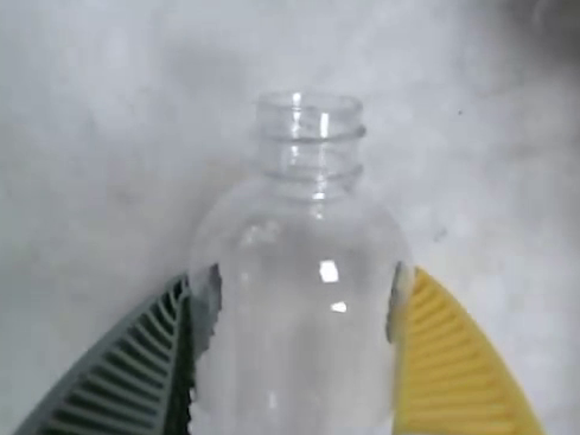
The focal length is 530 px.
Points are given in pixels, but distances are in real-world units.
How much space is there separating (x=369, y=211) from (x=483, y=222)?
0.028m

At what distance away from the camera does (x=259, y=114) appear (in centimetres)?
13.3

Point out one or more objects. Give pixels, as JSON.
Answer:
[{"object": "uncapped bottle", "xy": [301, 248]}]

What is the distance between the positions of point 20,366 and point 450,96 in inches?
5.35

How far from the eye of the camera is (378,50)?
0.417ft

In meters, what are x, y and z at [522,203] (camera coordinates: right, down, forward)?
(0.056, -0.004, 0.131)

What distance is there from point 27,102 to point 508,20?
0.392 ft

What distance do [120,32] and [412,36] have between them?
7.1 cm

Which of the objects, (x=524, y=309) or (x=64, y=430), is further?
(x=524, y=309)

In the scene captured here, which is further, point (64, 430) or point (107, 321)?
point (107, 321)

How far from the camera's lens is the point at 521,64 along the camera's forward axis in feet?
0.411

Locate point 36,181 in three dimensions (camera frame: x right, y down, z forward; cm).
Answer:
(-6.7, -0.9, 14.0)

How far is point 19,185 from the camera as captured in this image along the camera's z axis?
5.53 inches

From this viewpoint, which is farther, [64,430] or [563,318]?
[563,318]

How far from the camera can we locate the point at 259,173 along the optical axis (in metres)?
0.138

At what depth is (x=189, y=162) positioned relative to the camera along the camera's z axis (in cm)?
13.6

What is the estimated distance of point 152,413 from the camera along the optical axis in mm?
102

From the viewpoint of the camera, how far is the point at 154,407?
0.339ft
